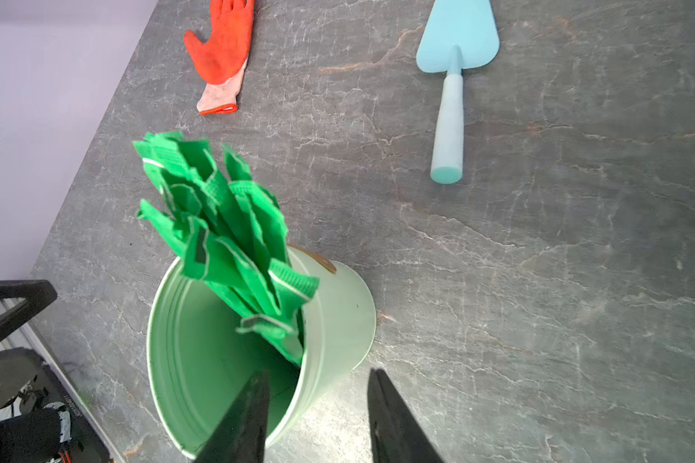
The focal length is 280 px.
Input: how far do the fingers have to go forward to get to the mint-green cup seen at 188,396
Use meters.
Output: 0.045 m
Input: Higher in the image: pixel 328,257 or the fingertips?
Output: pixel 328,257
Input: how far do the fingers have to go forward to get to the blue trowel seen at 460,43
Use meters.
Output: 0.263 m
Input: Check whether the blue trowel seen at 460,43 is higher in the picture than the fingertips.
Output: yes
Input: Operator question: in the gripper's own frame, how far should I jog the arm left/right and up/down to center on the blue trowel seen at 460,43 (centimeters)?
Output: 14.0 cm right, 11.5 cm up
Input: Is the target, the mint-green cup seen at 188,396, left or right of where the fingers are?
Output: left
